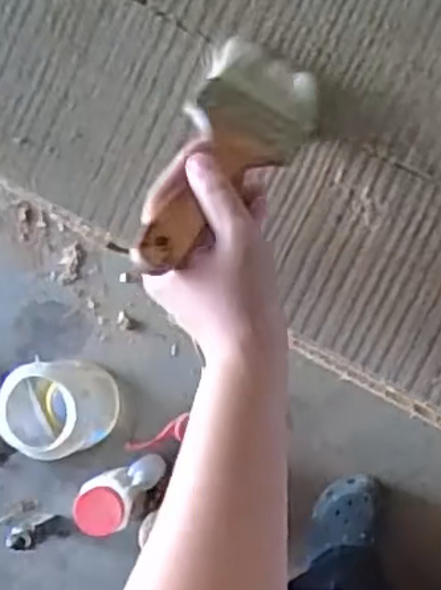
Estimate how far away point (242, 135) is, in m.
0.464
